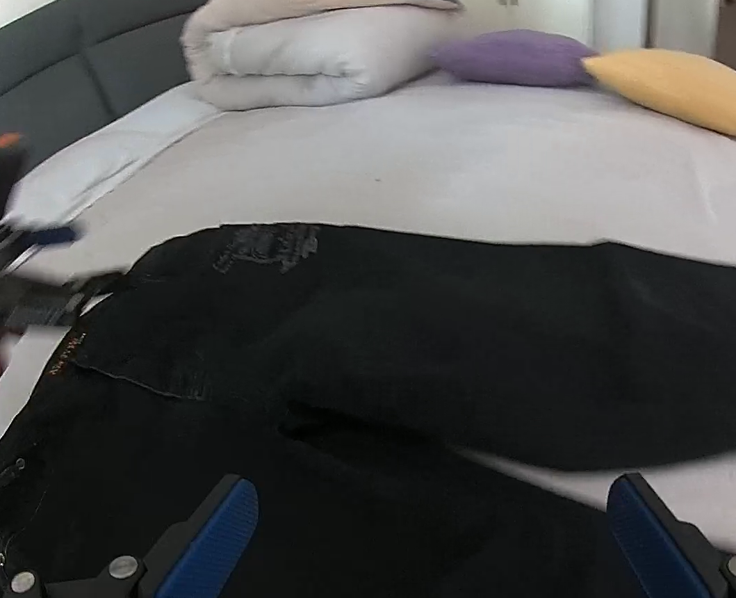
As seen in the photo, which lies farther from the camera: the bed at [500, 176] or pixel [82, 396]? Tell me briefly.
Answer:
Farther: the bed at [500, 176]
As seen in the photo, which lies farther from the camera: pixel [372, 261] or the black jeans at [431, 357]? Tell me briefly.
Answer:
Farther: pixel [372, 261]
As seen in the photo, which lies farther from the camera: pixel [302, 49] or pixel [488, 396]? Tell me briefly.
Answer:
Farther: pixel [302, 49]
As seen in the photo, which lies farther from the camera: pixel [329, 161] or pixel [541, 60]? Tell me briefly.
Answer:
Farther: pixel [541, 60]
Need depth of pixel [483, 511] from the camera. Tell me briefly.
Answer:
17.4 cm or so.
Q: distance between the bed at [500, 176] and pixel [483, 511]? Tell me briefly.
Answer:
About 41.1 cm, straight-line.
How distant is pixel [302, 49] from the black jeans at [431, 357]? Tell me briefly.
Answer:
Around 94.4 cm.
